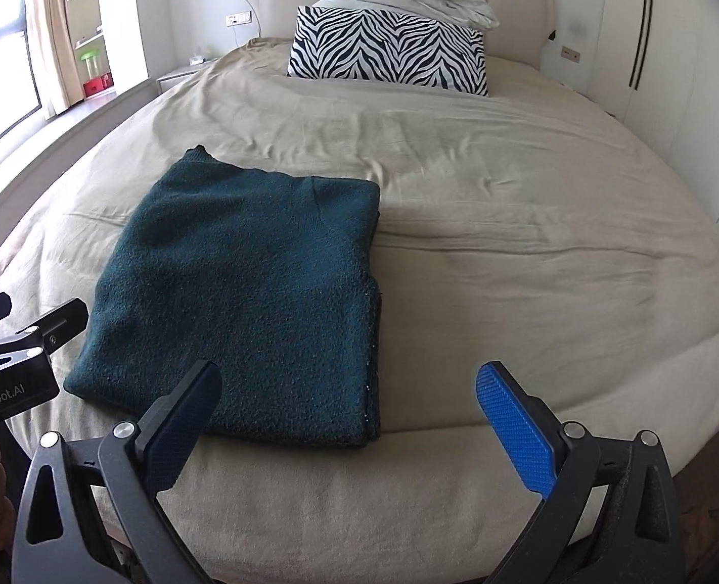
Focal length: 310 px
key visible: False.
range to the zebra pillow: 0.702 meters.
